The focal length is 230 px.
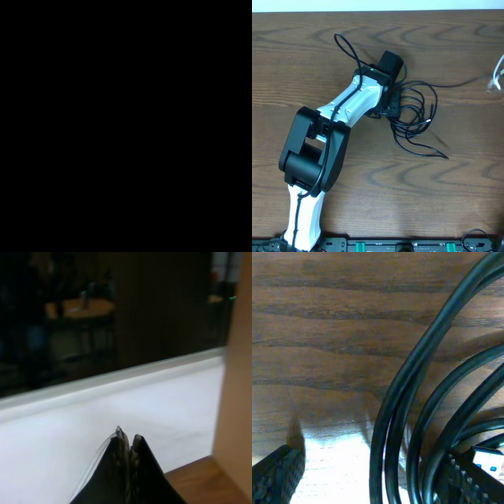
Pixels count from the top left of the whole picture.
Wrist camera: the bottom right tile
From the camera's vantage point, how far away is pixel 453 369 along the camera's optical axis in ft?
0.297

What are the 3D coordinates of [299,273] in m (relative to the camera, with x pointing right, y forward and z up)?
(-0.026, 0.074, 0.035)

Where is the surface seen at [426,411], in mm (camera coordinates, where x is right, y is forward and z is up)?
(19, 91, -13)

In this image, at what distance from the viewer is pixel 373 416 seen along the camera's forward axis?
3.66 inches

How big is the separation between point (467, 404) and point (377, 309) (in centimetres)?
5.0

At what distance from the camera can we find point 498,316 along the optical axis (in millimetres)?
86

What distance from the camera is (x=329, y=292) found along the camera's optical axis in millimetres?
77

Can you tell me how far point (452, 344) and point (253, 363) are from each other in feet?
0.244

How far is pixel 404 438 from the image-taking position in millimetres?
96

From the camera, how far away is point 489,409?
9.8 cm

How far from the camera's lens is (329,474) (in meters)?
0.099

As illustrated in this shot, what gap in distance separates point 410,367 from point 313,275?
0.151 feet

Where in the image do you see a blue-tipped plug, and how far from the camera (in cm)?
(487, 460), 9.4 cm

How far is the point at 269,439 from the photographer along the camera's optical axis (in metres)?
0.091

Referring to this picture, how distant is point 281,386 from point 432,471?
69 millimetres
